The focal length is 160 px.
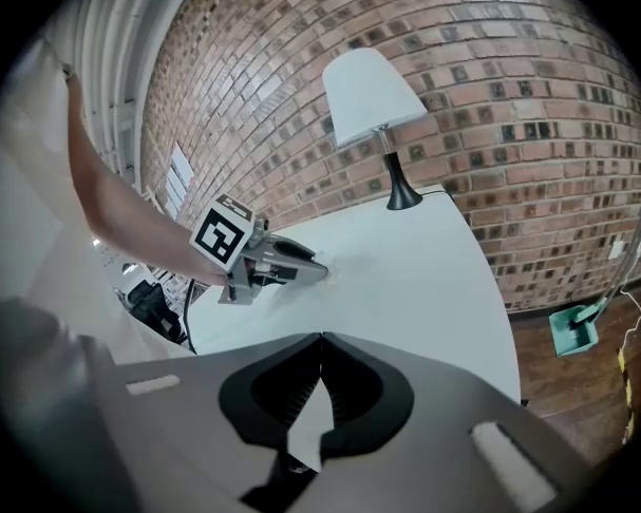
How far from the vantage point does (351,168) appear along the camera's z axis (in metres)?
0.488

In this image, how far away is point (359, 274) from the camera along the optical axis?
245 mm

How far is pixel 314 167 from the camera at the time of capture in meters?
0.538

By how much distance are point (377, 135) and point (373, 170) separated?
0.356 ft

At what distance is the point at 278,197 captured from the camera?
0.698 metres

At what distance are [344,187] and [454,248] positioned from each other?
437mm

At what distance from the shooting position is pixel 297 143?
0.502m

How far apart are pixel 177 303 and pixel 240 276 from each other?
2623 millimetres

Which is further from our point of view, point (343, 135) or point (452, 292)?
point (343, 135)

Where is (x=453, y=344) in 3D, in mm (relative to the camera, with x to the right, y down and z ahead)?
(115, 77, 103)

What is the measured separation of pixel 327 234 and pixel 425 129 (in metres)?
0.413

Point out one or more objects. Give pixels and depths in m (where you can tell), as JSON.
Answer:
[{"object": "tabletop", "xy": [426, 263], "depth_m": 0.195}, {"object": "brick wall", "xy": [531, 126]}, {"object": "tissue", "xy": [330, 271], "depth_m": 0.251}]

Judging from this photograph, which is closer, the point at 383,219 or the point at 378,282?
the point at 378,282

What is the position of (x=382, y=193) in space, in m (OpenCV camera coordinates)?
(0.209, -0.211, 0.494)

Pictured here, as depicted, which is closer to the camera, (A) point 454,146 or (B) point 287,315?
(B) point 287,315

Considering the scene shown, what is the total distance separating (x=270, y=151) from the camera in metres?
0.563

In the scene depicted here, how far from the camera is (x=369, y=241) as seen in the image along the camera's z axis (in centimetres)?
31.4

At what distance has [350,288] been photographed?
23.0 centimetres
